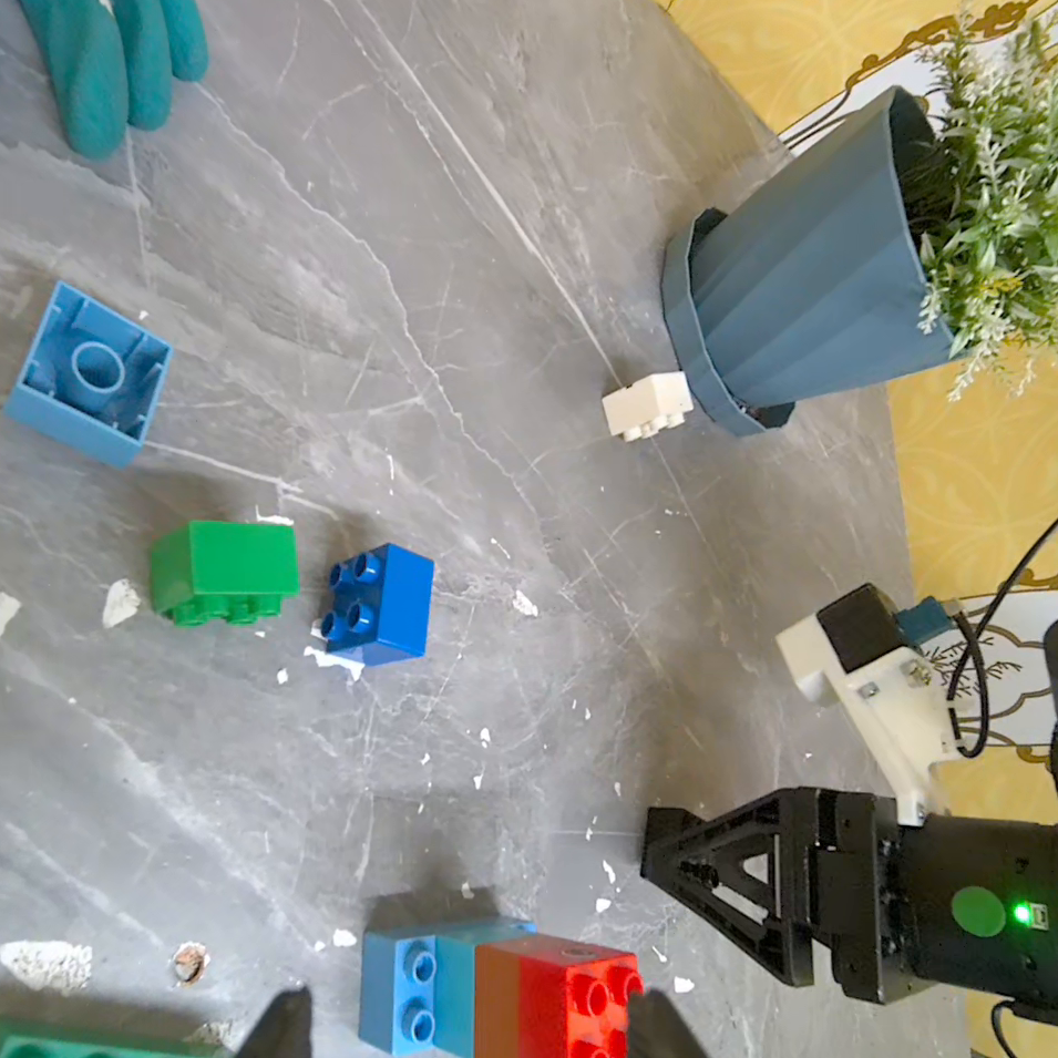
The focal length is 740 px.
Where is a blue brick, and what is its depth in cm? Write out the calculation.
Position in the image: (88, 390)
Endpoints: (66, 443), (120, 316)
Span in pixels = sqrt((120 - 66)**2 + (443 - 316)**2) = 138 px
Real span ~ 3.6 cm
Depth = focal length * real span / span in pixels = 740 * 3.6 / 138 = 19.3 cm
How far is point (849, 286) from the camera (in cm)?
37.4
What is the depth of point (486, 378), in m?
0.331
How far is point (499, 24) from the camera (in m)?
0.377
